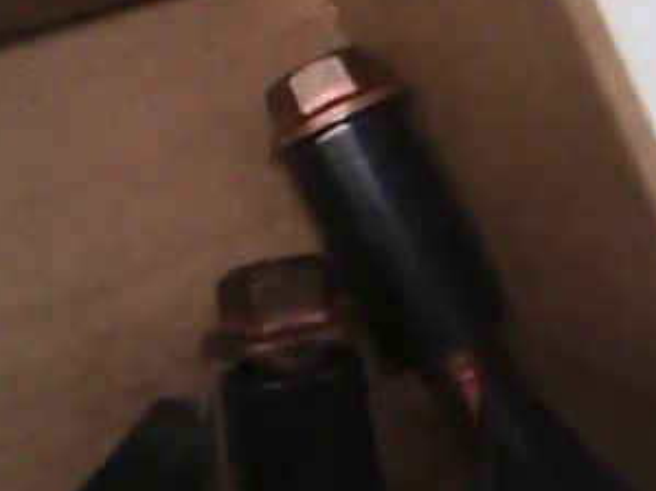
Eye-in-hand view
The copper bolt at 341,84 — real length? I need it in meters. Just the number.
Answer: 0.017
